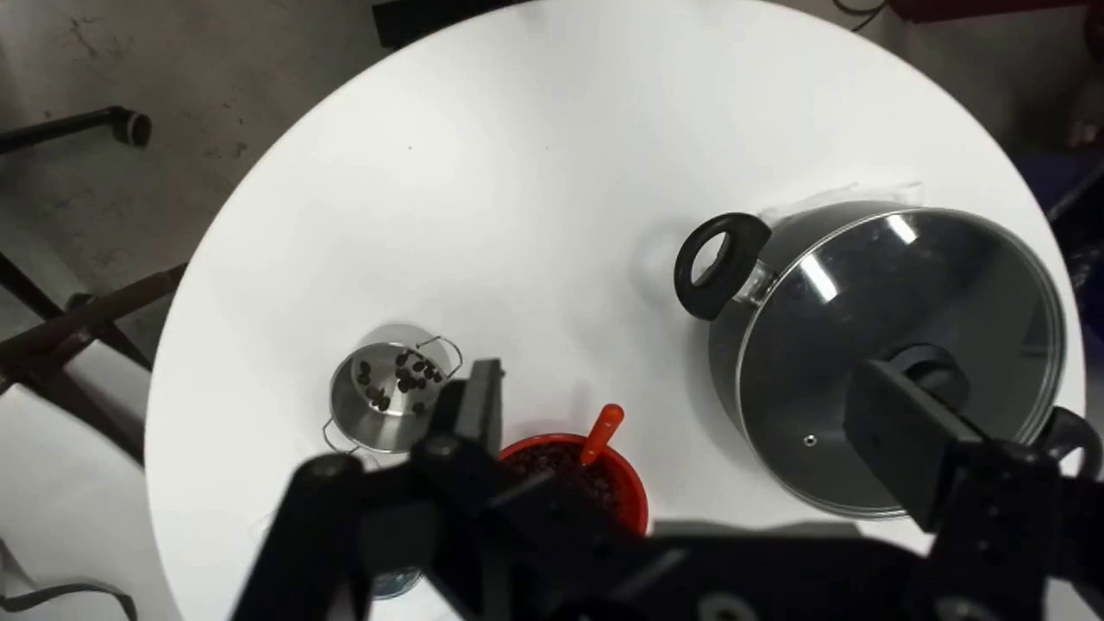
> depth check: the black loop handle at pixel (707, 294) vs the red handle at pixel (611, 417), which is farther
The red handle is more distant.
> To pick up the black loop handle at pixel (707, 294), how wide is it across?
About 52 mm across.
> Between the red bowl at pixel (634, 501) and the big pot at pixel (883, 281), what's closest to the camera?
the big pot
